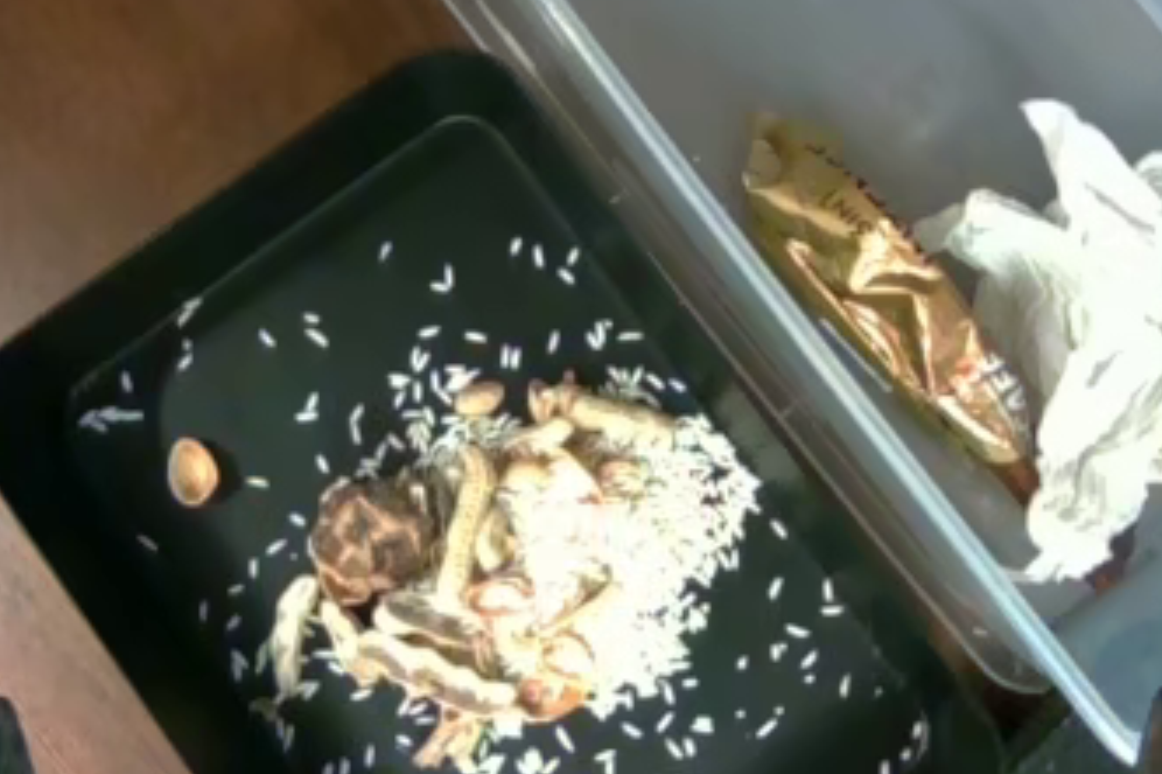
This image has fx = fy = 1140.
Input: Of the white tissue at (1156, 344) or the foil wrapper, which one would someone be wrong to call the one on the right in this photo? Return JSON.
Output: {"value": "the foil wrapper"}
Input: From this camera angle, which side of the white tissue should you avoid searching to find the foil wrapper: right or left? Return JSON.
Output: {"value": "right"}
